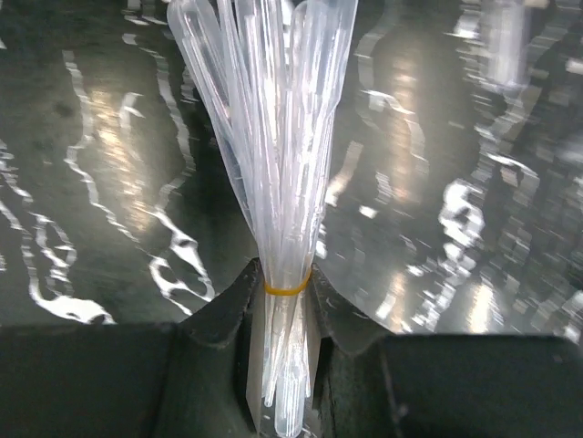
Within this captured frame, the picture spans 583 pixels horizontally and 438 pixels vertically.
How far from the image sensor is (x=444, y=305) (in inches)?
9.52

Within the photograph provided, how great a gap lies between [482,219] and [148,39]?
0.20 m

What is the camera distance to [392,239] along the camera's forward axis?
0.21 m

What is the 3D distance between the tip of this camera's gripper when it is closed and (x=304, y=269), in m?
0.03

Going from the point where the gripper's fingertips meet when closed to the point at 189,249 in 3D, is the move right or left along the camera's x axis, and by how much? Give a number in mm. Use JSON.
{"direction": "left", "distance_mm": 50}

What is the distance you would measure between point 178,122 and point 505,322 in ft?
0.88

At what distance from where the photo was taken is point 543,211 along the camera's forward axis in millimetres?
228

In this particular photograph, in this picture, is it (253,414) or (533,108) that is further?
(533,108)

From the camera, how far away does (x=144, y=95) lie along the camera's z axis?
0.14m

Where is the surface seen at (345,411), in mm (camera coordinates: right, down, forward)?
(9, 33, 63)

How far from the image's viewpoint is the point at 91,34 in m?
0.13

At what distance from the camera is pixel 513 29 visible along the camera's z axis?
17.1 cm

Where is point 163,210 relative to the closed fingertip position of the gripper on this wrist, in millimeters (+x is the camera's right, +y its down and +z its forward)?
(-58, -25, 16)

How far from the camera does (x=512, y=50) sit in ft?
0.57

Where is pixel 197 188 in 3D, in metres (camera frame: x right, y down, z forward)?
(-0.044, -0.016, 0.165)

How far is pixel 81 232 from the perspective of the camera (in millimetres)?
160

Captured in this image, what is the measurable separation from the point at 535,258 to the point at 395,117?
0.518 ft

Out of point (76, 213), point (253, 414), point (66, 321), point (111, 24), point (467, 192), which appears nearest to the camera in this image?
point (253, 414)

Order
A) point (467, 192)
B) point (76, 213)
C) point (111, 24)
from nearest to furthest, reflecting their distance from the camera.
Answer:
point (111, 24), point (76, 213), point (467, 192)

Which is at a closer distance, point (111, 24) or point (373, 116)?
point (111, 24)

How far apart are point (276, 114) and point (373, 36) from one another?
8.8cm

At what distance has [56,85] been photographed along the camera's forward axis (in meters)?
0.13

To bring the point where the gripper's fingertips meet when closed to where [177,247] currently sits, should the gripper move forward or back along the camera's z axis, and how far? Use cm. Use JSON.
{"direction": "forward", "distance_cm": 2.6}

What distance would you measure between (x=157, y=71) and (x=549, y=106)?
8.04 inches

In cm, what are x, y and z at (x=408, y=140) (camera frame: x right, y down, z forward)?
(5.9, -4.2, 18.2)

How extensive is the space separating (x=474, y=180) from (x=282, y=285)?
0.463ft
